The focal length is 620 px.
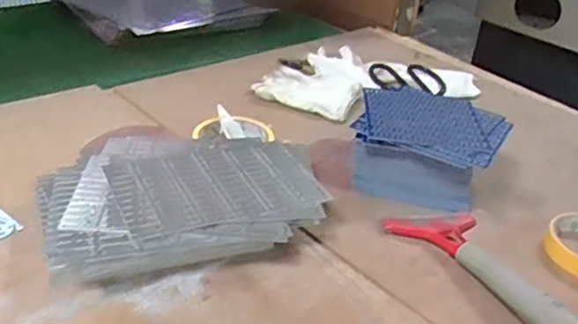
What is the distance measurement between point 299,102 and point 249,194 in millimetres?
284

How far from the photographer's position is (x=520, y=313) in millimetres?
507

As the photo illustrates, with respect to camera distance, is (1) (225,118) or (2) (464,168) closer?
(2) (464,168)

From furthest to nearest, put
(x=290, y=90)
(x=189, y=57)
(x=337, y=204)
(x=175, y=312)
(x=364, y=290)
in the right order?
(x=189, y=57)
(x=290, y=90)
(x=337, y=204)
(x=364, y=290)
(x=175, y=312)

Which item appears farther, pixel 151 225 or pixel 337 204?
pixel 337 204

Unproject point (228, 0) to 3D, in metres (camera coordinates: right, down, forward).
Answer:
(-0.149, -0.400, 1.524)

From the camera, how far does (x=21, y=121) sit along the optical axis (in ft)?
2.38

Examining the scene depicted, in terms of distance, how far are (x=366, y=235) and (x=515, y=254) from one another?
148 millimetres

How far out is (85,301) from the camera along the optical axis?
488 mm

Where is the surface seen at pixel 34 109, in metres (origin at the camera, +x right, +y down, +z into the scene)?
(-0.310, -0.064, 0.752)

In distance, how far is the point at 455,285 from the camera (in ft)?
1.79

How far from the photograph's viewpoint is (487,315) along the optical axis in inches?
19.96

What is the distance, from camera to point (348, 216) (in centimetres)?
61.7

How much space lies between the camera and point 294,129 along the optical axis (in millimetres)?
781

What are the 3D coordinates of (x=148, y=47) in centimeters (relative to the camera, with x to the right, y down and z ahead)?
(-24.4, -19.8, 106.8)

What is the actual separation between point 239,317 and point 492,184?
13.65 inches

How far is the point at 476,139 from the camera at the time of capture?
2.143 feet

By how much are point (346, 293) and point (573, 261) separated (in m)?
0.22

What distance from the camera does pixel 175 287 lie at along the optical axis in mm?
513

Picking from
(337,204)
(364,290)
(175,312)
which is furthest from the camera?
(337,204)

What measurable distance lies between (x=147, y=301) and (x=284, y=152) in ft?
0.74

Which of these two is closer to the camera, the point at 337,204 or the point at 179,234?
the point at 179,234

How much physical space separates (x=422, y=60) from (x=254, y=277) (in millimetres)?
671
